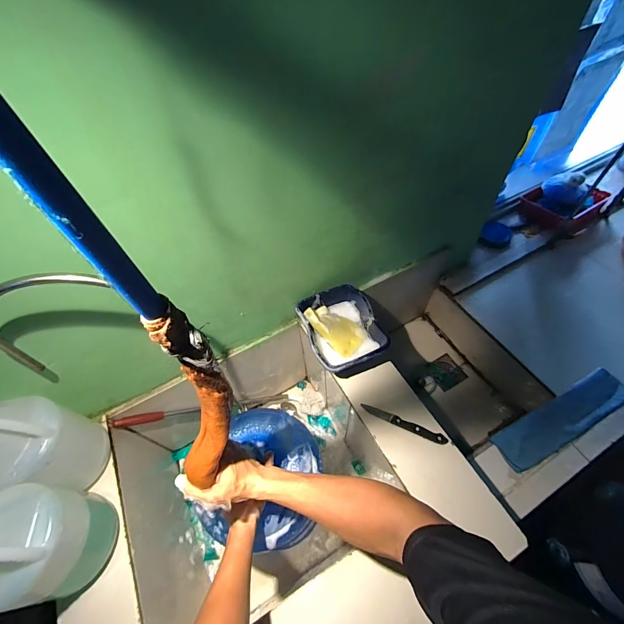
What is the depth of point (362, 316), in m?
0.704
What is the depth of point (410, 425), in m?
0.657
